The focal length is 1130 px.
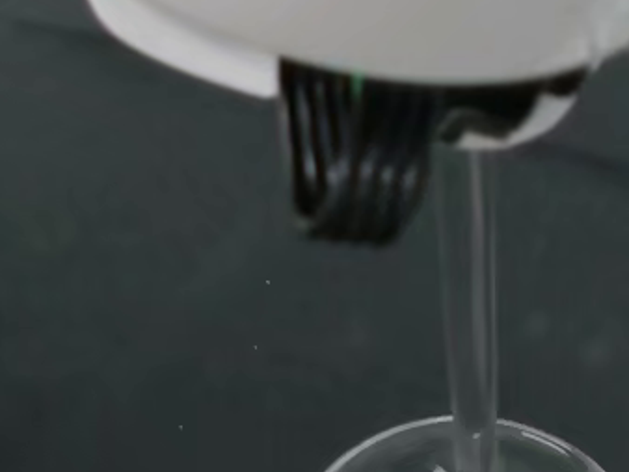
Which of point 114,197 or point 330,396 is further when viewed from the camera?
point 114,197

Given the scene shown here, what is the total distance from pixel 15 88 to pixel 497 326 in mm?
264

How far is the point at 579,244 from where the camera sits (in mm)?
415

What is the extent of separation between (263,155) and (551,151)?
0.12m

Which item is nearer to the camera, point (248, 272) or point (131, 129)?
point (248, 272)

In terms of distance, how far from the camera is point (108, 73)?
1.740ft

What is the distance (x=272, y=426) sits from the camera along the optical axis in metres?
0.37

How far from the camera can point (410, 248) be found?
1.389ft

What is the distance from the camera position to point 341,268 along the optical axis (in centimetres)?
41.9

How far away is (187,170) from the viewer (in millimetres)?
471

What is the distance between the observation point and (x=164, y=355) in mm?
396

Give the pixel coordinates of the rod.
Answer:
(473, 374)

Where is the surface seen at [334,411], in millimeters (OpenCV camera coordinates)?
(6, 58, 370)

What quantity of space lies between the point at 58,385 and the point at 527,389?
0.16 m

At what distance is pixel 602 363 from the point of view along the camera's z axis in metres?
0.37

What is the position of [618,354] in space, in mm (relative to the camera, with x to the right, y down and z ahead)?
(99, 39, 376)

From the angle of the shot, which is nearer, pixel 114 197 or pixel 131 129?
pixel 114 197

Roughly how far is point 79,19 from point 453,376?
11.78 inches
